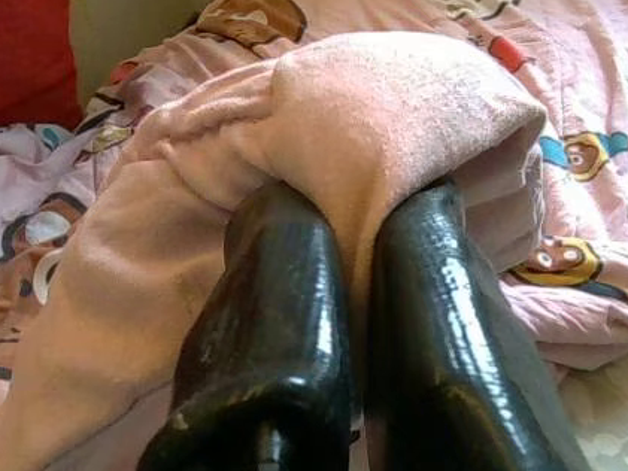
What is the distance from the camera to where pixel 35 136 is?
701mm

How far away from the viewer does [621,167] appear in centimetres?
61.0

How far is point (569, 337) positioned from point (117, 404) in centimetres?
40.1

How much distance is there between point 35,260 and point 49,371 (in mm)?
438

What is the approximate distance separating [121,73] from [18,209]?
0.370m

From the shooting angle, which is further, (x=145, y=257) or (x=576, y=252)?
(x=576, y=252)

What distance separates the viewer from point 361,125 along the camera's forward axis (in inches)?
3.03

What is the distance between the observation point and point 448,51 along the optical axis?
0.094 metres

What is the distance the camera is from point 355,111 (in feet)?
0.260

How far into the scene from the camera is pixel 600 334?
0.447 metres

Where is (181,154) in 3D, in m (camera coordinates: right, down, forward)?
(-0.023, -0.014, 0.104)

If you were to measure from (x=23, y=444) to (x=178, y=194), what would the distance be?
0.060m

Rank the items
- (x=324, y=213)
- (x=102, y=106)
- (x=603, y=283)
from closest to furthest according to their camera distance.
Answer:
1. (x=324, y=213)
2. (x=603, y=283)
3. (x=102, y=106)

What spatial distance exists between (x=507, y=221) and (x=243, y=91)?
0.057 meters

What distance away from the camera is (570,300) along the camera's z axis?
0.429m

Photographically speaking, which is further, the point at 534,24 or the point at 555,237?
the point at 534,24

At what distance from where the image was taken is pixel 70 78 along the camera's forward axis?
76.0 centimetres

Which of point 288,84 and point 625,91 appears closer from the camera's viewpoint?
point 288,84

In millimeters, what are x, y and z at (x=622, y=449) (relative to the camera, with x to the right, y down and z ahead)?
(217, 151, 408)

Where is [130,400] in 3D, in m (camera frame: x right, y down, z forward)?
(-0.034, 0.031, 0.110)

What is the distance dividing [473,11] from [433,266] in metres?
0.885

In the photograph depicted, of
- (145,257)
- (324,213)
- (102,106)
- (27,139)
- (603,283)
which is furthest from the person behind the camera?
(102,106)

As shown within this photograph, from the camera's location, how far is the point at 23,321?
471 millimetres
